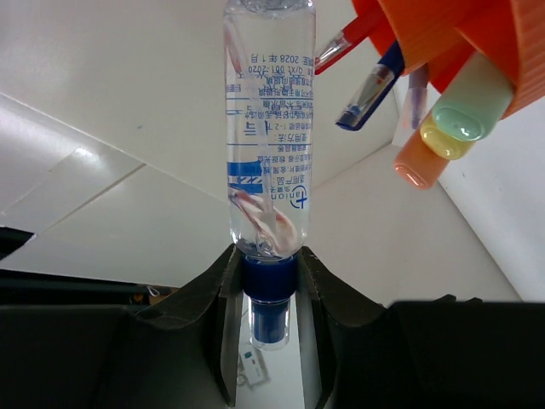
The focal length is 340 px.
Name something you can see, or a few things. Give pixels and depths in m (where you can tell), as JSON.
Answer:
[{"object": "blue pen", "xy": [370, 89], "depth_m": 0.158}, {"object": "orange cup", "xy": [443, 34], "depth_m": 0.149}, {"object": "clear blue-capped tube", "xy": [268, 128]}, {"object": "red pen", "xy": [345, 43], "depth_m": 0.197}]

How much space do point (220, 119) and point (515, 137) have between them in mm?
510

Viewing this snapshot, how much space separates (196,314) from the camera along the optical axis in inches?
2.78

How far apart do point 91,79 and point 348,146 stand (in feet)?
2.327

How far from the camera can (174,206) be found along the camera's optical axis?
35.77 inches

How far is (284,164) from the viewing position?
11.2cm

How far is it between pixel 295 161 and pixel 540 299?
0.735m

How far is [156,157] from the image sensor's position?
2.350 ft

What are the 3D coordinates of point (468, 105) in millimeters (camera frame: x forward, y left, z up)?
(128, -77, 38)

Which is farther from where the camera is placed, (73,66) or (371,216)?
(371,216)

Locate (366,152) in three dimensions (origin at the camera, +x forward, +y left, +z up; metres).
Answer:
(1.075, -0.311, 0.161)

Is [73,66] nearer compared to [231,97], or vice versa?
[231,97]

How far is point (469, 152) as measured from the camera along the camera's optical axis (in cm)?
55.1

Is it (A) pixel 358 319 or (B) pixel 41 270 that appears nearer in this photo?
(A) pixel 358 319

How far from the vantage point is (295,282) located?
5.05 inches

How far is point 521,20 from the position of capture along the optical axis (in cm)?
10.6

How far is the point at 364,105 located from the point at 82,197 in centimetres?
74.0

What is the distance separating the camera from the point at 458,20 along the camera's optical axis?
0.145 m
